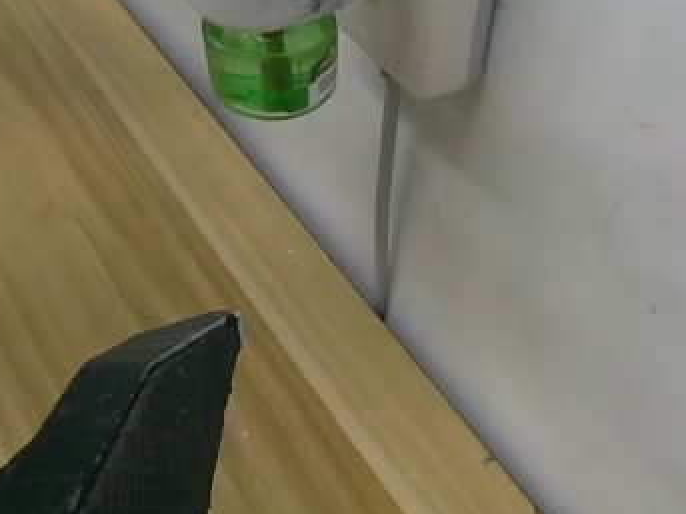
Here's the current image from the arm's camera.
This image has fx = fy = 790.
Operator: Does the spot at pixel (289, 73) or the spot at pixel (321, 371) sit farther from the camera?
Robot: The more distant is the spot at pixel (321, 371).
Operator: Does the spot at pixel (651, 477) or the spot at pixel (301, 201) sit farther from the camera?
Robot: The more distant is the spot at pixel (301, 201).
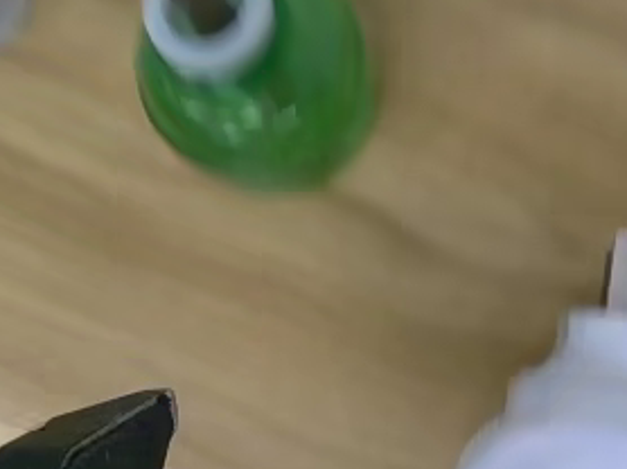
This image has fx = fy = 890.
Operator: Does the spot at pixel (567, 364) or the spot at pixel (197, 233) sit farther from the camera?
Robot: The more distant is the spot at pixel (197, 233).
